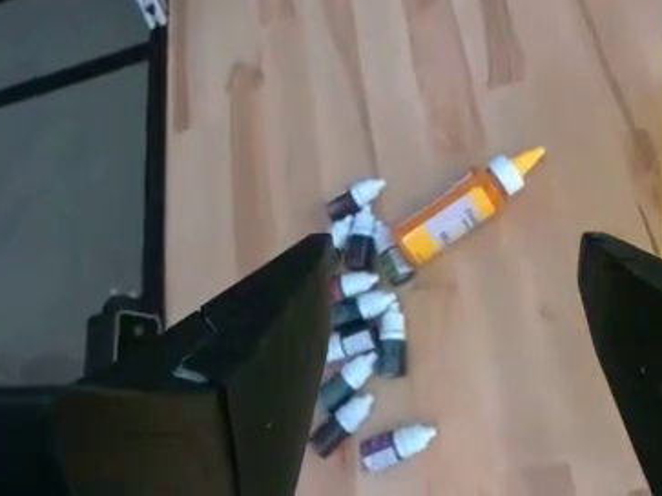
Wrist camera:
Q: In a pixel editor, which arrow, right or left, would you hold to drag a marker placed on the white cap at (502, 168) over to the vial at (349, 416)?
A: left
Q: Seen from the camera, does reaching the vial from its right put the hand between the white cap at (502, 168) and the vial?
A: yes
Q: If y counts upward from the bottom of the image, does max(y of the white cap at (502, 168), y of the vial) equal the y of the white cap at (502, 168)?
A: yes
